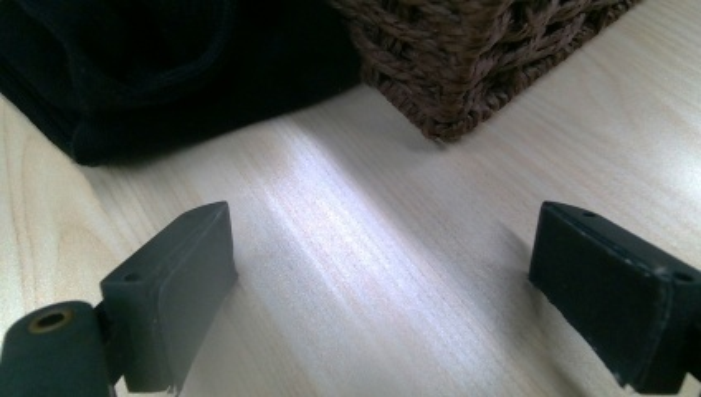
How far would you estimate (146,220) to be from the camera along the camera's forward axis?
12.5 cm

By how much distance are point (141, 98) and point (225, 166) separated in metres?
0.037

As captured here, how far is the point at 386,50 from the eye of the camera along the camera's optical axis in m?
0.124

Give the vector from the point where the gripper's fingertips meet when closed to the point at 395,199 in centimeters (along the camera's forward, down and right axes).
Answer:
(1.5, -0.6, 0.7)

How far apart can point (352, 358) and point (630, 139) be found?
130 millimetres

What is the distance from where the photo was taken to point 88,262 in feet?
0.389

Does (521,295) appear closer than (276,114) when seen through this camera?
Yes

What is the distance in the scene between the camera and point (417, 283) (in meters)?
0.113

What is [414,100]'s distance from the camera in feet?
0.427

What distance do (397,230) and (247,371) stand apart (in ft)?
0.206

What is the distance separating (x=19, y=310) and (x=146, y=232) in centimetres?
4.3

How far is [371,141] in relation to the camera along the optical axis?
0.455ft

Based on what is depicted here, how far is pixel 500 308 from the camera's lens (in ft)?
0.358

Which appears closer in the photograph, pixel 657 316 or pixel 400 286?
pixel 657 316

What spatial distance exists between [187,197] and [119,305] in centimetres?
7.4

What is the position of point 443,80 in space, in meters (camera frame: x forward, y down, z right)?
(0.111, -0.037, 0.029)

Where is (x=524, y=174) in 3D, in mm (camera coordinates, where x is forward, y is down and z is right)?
(130, -9, 64)

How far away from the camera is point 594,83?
149 millimetres

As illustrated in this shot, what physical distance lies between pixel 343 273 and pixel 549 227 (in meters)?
0.061

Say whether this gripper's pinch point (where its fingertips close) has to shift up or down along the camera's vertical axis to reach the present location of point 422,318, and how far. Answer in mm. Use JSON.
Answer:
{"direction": "down", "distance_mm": 30}

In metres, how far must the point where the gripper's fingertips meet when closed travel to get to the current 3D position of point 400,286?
0.023

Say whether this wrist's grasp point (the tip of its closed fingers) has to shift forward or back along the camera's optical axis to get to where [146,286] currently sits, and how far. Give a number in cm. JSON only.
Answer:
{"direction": "back", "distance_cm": 5.2}

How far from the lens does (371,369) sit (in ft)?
0.335

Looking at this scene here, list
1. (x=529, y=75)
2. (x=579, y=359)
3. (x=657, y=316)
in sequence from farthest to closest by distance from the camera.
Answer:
(x=529, y=75)
(x=579, y=359)
(x=657, y=316)

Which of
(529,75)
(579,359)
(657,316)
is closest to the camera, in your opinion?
(657,316)

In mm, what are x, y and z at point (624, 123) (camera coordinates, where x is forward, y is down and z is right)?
(140, -29, 107)

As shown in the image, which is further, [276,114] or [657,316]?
[276,114]
